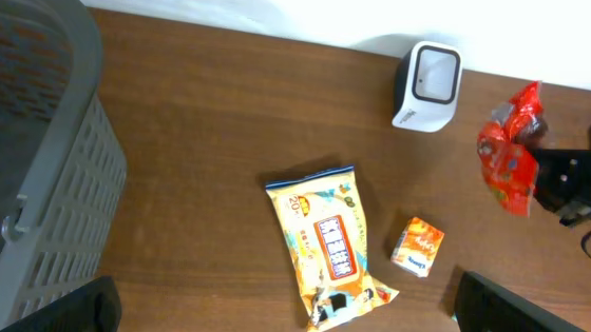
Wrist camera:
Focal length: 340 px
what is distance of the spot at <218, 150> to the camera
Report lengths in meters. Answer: 0.527 m
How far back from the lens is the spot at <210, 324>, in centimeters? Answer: 45.7 cm
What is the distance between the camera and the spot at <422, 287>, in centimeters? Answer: 52.6 cm
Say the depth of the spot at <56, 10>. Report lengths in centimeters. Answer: 23.1 cm
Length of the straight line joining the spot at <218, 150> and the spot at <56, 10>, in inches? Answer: 12.2 in
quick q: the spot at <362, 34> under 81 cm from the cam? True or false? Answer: true
